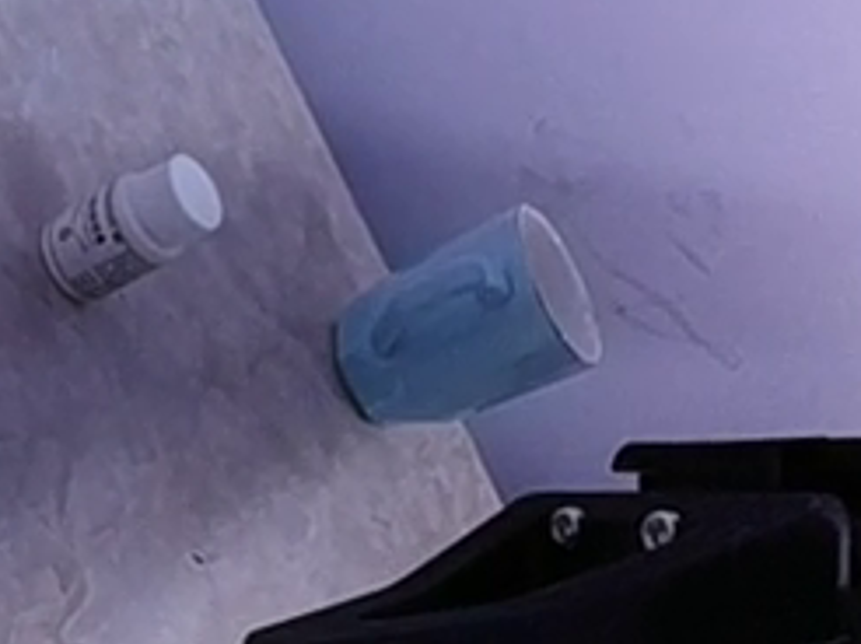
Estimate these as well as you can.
With x set to the small white bottle @ <159, 211>'s center column, would img[:, :x] contain the blue mug @ <477, 327>'s center?
No.
Sweeping a sheet leftward across the whole view, which ends up covered first: the small white bottle @ <159, 211> or the blue mug @ <477, 327>?
The blue mug.
